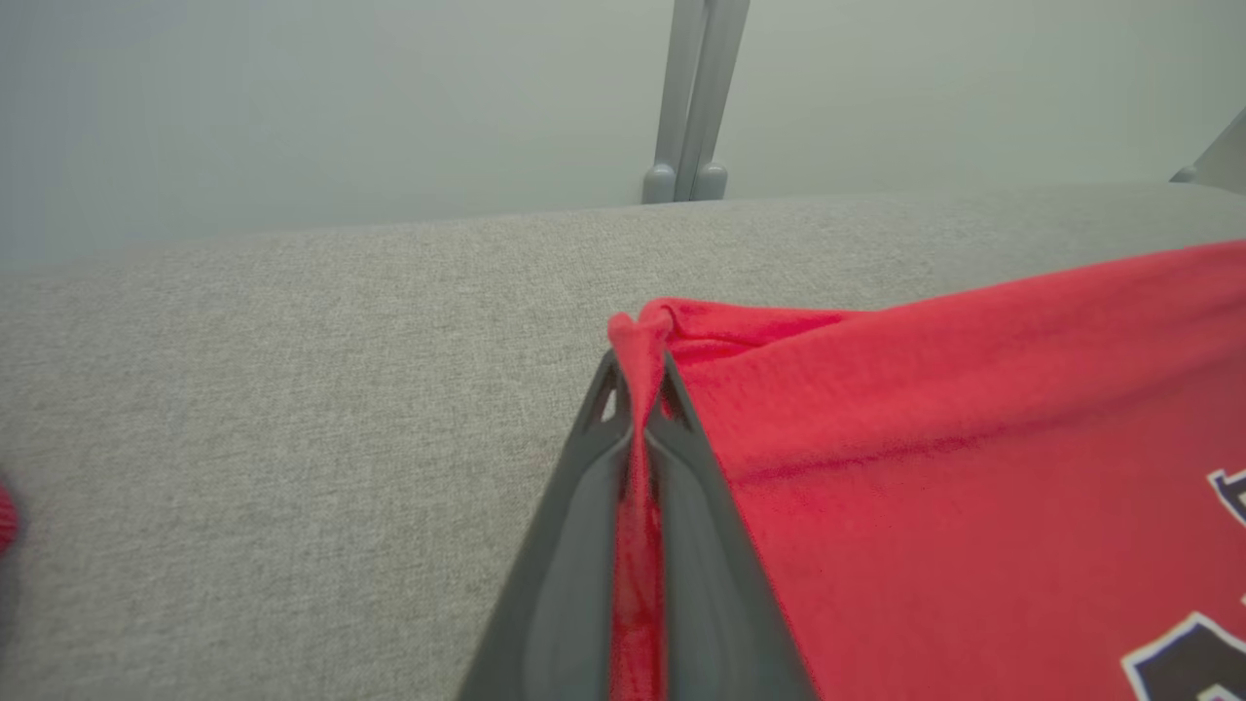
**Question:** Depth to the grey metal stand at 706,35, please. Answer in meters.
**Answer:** 0.47 meters

